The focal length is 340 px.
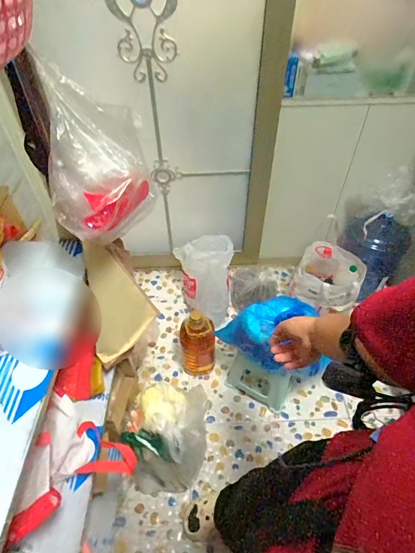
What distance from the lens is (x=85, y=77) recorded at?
105.8cm

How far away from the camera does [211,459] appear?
1193 millimetres

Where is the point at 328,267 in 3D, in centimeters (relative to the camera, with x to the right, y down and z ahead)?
(49.3, -3.7, 139.7)

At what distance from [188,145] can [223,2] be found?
53.9 centimetres

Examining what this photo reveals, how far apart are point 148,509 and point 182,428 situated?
330 millimetres

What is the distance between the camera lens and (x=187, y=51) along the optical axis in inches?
40.35

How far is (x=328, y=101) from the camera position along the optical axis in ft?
3.76

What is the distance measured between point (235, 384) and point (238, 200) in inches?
33.02

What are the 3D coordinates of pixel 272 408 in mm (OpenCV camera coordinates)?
(246, 503, 1306)

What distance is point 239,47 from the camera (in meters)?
0.98

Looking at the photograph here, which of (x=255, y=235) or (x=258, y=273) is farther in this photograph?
(x=255, y=235)

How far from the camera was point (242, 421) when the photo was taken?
1273mm

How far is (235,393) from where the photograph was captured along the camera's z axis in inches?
52.80

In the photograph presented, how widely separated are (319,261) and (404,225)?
336 mm

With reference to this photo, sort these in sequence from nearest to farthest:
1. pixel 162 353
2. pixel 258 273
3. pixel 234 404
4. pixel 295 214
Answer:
1. pixel 234 404
2. pixel 162 353
3. pixel 258 273
4. pixel 295 214

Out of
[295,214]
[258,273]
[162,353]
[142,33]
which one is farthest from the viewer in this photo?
[295,214]

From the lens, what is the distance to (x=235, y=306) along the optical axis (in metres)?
1.60

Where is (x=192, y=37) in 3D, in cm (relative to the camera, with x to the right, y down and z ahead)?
(-4.2, -68.2, 97.6)

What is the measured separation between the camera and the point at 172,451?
0.96 metres

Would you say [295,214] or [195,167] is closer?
[195,167]

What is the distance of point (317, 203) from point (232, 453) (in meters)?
1.21

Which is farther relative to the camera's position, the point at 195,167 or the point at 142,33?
the point at 195,167

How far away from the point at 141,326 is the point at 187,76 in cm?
81.3
